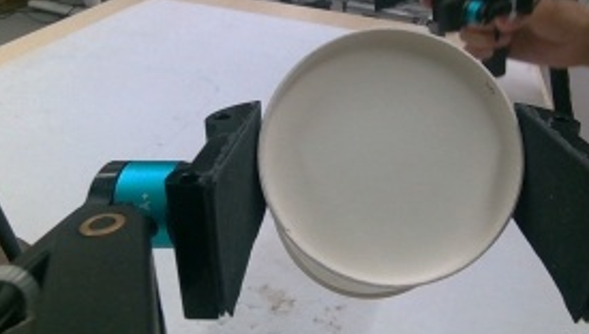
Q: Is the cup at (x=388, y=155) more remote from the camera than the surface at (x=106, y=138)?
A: no
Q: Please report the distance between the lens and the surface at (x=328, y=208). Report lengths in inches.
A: 3.5 in
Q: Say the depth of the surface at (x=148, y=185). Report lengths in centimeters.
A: 8.2 cm
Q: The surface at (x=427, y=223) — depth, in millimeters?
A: 88 mm
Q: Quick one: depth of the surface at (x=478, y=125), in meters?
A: 0.088 m
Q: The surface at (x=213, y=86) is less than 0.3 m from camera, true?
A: no
